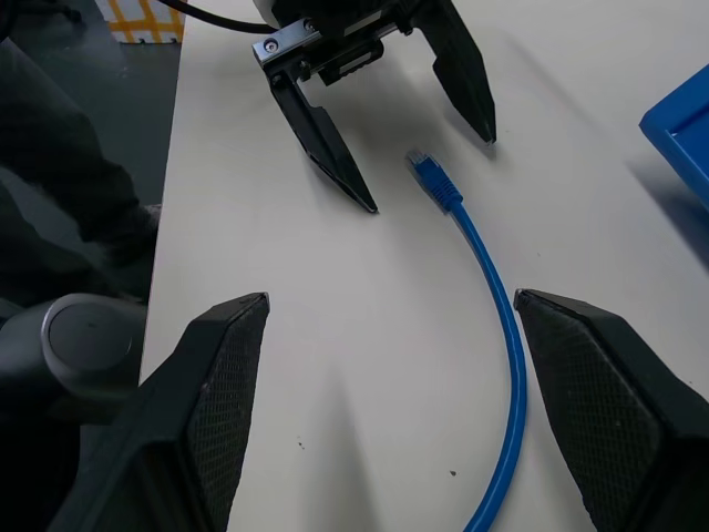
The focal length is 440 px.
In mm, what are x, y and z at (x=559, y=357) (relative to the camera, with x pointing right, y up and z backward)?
(40, -17, -83)

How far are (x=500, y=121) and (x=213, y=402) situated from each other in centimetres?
21.8

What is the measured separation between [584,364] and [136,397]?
7.1cm

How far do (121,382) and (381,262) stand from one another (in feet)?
0.817

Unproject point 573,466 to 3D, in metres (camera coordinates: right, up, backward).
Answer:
(0.040, -0.036, -0.078)

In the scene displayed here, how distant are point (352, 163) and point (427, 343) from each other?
8.8cm

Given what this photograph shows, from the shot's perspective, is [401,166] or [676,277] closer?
[676,277]

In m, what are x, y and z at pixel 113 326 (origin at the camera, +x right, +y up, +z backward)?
(-0.188, -0.048, -0.347)

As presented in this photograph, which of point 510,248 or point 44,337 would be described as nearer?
point 510,248

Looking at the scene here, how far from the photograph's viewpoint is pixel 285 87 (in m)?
0.199

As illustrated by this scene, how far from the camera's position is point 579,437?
0.075 metres

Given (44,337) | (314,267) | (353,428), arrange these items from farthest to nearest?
(44,337) → (314,267) → (353,428)

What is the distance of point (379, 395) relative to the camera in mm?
160

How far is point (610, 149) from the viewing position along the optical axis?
0.214 m

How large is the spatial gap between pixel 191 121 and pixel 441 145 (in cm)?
14.8

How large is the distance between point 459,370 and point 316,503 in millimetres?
67

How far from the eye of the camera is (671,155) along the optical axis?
164 millimetres

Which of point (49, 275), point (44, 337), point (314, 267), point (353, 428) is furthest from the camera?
point (49, 275)

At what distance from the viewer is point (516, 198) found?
0.664ft

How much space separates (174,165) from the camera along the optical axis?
23.9 centimetres

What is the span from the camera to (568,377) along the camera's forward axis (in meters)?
0.079

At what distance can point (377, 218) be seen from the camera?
0.670 feet

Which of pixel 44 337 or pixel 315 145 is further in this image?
pixel 44 337
